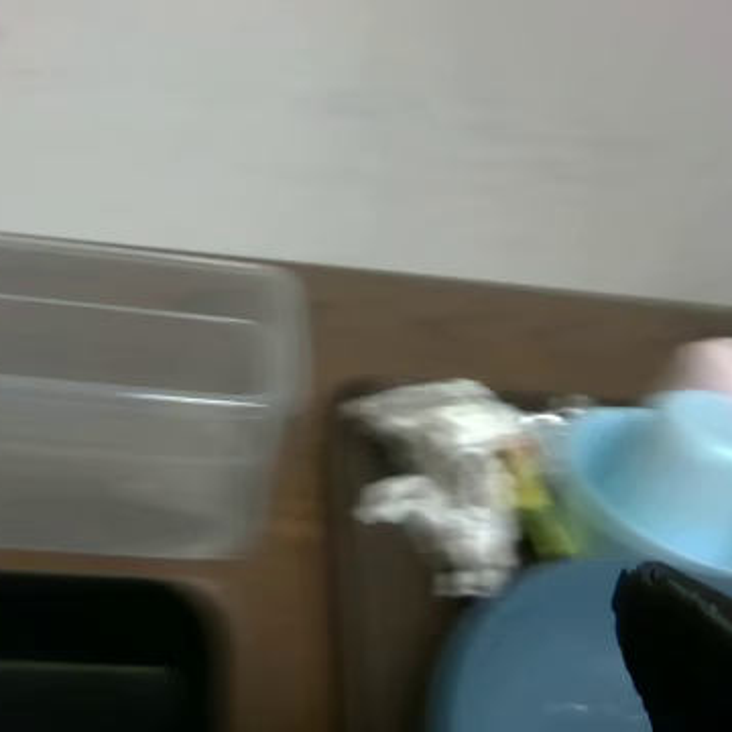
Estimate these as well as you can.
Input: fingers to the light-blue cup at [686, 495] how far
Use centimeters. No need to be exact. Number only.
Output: 26
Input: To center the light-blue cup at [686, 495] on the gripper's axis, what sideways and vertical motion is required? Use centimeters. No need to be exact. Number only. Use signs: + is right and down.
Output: [17, 11]
